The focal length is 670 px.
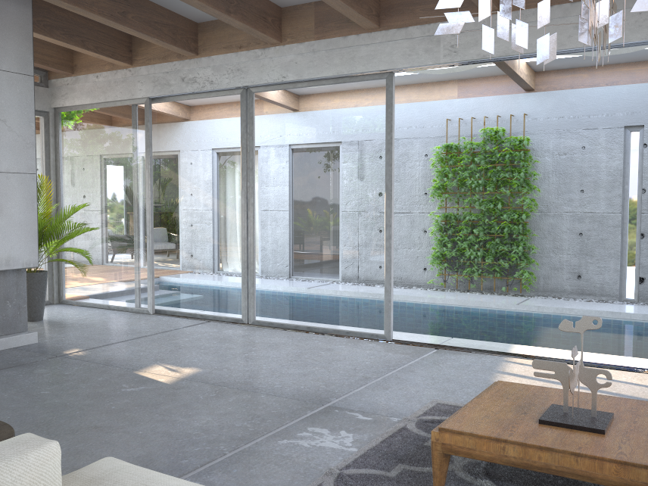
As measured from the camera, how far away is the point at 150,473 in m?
2.76

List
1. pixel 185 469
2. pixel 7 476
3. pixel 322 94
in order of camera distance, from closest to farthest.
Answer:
pixel 7 476 < pixel 185 469 < pixel 322 94

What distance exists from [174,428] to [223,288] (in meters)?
3.88

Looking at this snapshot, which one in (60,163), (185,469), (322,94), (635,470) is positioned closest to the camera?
(635,470)

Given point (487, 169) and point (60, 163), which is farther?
point (487, 169)

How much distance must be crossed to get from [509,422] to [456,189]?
7795 mm

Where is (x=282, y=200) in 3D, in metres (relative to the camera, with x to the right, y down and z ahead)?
(-0.46, -0.47, 7.53)

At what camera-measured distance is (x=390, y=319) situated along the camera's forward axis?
691 cm

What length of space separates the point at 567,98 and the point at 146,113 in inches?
235

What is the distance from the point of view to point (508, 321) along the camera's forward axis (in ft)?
27.7

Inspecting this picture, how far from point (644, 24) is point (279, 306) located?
4.51 m

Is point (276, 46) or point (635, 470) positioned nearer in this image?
point (635, 470)

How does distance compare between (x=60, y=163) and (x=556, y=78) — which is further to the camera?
(x=556, y=78)

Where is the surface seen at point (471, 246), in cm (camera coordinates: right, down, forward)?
(230, 5, 1052)

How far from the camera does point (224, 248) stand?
7.98 meters

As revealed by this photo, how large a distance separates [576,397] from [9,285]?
5.40m

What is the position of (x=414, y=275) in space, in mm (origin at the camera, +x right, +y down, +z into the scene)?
(1507, 549, 11222)

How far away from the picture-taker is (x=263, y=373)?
558cm

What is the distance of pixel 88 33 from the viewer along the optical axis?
25.6 feet

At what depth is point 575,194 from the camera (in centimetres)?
987

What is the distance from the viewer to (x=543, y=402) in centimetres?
361

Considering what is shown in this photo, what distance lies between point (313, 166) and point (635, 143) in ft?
16.5

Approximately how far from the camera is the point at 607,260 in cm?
969
